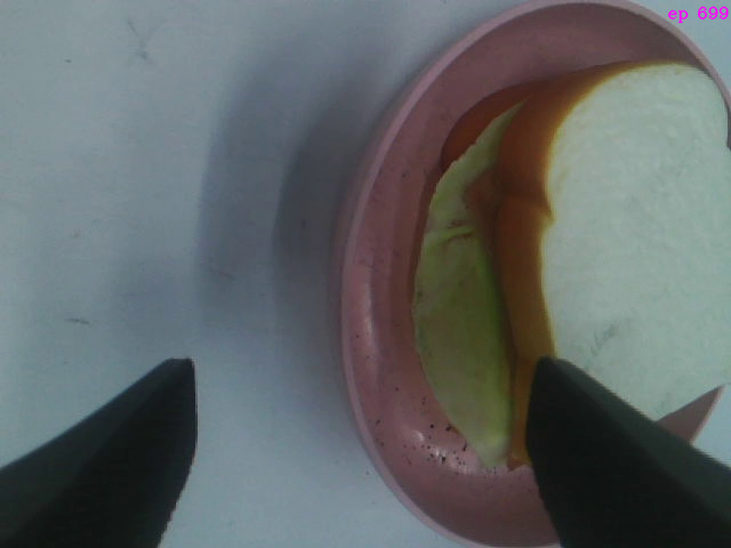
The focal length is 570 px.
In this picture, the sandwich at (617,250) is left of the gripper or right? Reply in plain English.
Right, judging by the image.
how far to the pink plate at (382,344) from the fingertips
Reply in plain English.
About 8.6 centimetres.
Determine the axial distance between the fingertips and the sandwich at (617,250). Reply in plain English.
7.8 centimetres or so.
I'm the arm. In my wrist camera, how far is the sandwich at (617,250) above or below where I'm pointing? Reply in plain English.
A correction of 0.4 centimetres up.
